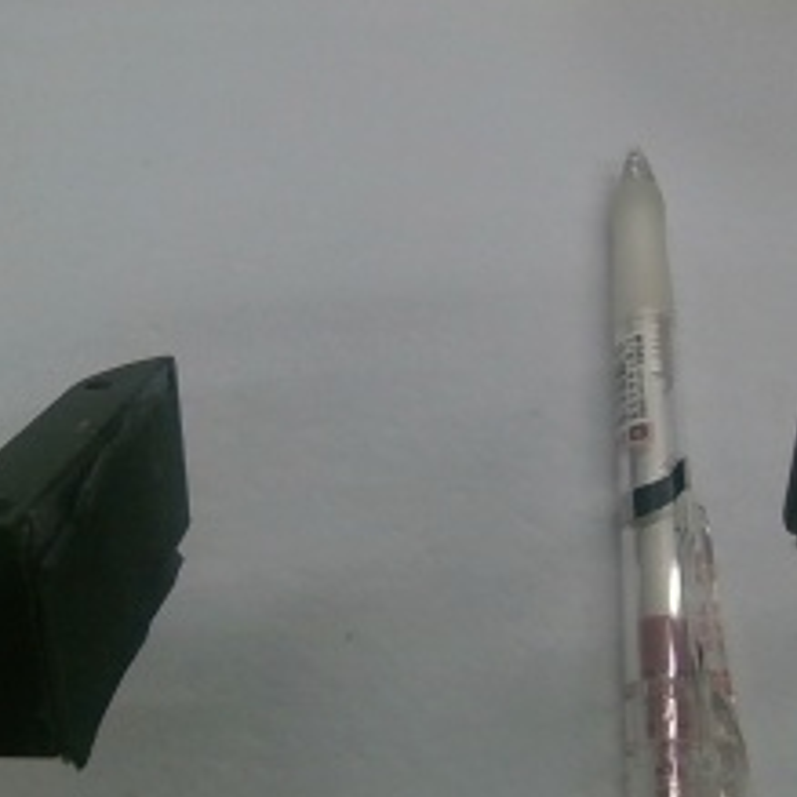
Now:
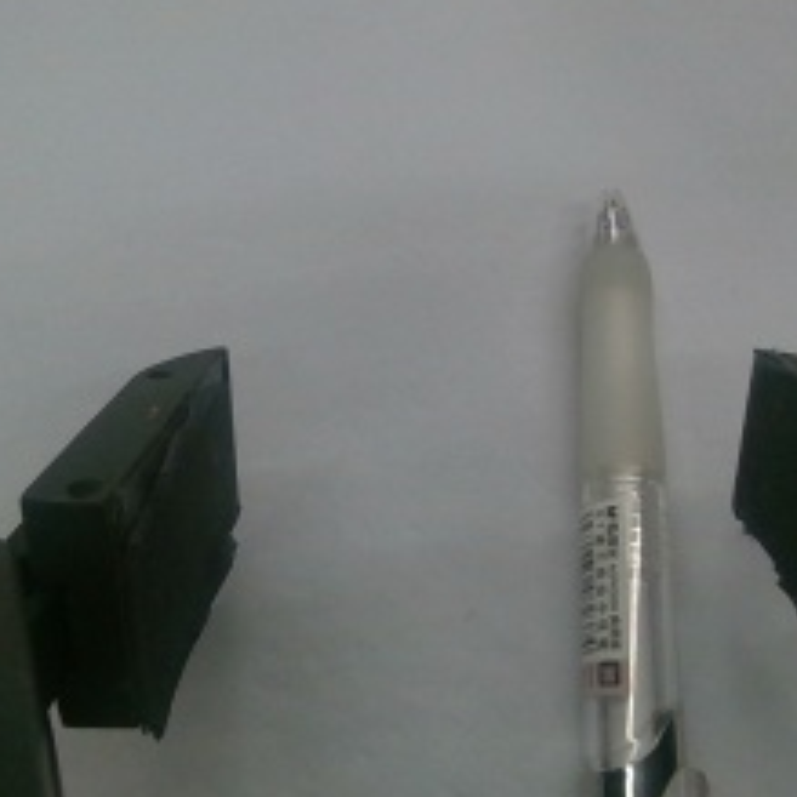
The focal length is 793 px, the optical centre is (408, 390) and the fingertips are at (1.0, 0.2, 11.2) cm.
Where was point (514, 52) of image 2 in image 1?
[556, 54]
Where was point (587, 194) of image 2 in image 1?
[613, 153]
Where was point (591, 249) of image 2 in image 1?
[619, 183]
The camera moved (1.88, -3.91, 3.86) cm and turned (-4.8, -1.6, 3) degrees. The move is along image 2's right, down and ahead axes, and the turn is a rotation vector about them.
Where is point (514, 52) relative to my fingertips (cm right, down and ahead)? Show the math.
Match in image 1: (556, 54)
Lens distortion: small
With the camera's turn undone = (556, 54) rotated by (4.8, 1.6, -3) degrees = (565, -38)
Shift in y = -38 - 52 = -90 px
Pixels from centre = -38 - 390 = -428 px
Depth = (focal length * move down - pixels from centre * move ahead) / shift = (793 * (-3.91) - (-428) * 3.86) / (-90) = (-3100.63 - (-1652.08)) / (-90) = -1448.55 / (-90) = 16.1 cm
Right of the camera = (x - centre x) * depth / focal length = (514 - 408) * 16.1 / 793 = 2.2 cm
Down from the camera = (y - centre y) * depth / focal length = (52 - 390) * 16.1 / 793 = -6.9 cm
Offset = (right, down, depth) - fingertips = (2.2, -6.9, 16.1) - (1.0, 0.2, 11.2) = (1.2, -7.1, 4.9) cm
Between the fingers? no
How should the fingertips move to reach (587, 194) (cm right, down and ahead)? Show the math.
Match in image 1: (613, 153)
Lens distortion: small
With the camera's turn undone = (613, 153) rotated by (4.8, 1.6, -3) degrees = (628, 65)
Shift in y = 65 - 194 = -129 px
Pixels from centre = 65 - 390 = -325 px
Depth = (focal length * move down - pixels from centre * move ahead) / shift = (793 * (-3.91) - (-325) * 3.86) / (-129) = (-3100.63 - (-1254.5)) / (-129) = -1846.13 / (-129) = 14.3 cm
Right of the camera = (x - centre x) * depth / focal length = (587 - 408) * 14.3 / 793 = 3.2 cm
Down from the camera = (y - centre y) * depth / focal length = (194 - 390) * 14.3 / 793 = -3.5 cm
Offset = (right, down, depth) - fingertips = (3.2, -3.5, 14.3) - (1.0, 0.2, 11.2) = (2.2, -3.7, 3.1) cm
Between the fingers? no
